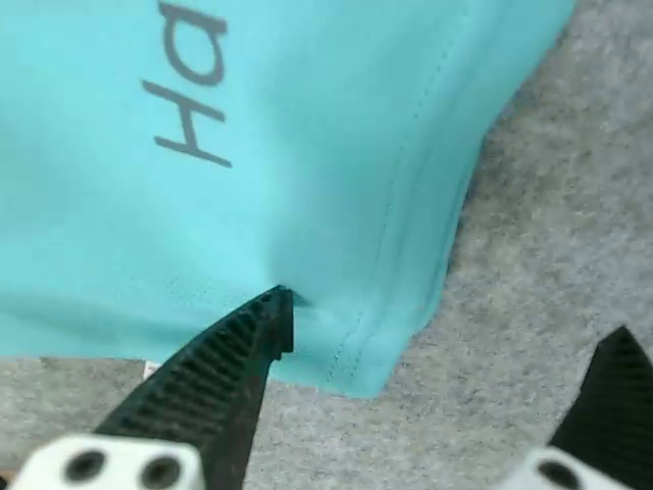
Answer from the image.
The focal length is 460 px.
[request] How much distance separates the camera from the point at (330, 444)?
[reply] ~20.4 centimetres
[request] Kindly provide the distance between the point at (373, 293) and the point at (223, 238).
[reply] ~5.2 centimetres
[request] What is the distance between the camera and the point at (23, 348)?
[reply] ~16.0 centimetres
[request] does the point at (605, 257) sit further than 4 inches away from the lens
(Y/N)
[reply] Y
